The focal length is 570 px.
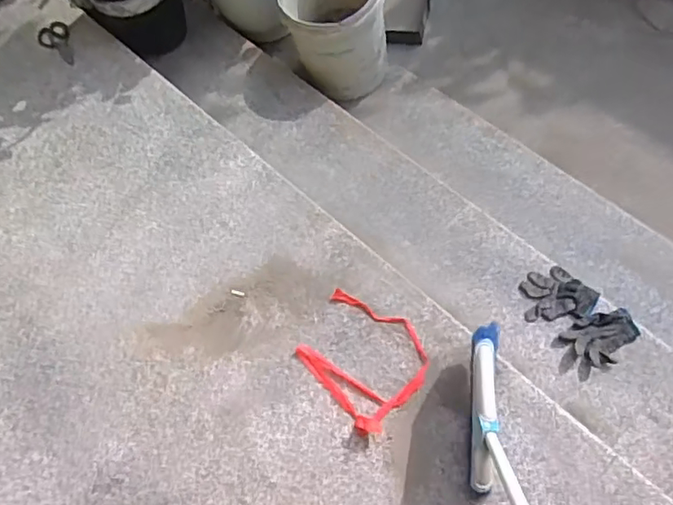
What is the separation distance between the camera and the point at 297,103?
1.818 meters

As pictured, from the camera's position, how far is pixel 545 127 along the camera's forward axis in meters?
1.885

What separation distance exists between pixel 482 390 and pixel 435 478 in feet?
0.843

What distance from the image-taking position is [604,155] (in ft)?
5.932

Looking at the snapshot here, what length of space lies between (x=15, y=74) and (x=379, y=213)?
1260 mm

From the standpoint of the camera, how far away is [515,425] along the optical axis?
46.67 inches

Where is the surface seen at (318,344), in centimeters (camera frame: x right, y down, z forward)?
(-4.2, 21.5, 132.9)

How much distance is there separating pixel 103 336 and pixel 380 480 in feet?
2.487

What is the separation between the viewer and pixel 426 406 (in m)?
1.227

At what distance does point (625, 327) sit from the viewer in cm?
134.2

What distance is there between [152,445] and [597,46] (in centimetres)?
183.2

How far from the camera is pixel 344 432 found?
1.239 m

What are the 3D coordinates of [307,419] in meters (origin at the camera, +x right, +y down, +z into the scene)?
(-0.064, 0.371, 1.267)

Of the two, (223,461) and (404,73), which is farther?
(404,73)

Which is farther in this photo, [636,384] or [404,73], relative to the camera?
[404,73]

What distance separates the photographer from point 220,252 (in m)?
1.480

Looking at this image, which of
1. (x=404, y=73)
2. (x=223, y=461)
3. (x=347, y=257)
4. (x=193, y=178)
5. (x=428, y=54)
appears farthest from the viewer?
(x=428, y=54)

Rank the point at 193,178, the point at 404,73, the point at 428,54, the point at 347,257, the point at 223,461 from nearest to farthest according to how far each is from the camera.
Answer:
1. the point at 223,461
2. the point at 347,257
3. the point at 193,178
4. the point at 404,73
5. the point at 428,54

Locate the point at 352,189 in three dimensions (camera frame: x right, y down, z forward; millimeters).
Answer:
(46, -180, 1639)

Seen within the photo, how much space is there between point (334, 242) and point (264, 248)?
0.181 meters

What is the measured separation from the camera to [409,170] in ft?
5.391

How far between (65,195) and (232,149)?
19.54 inches
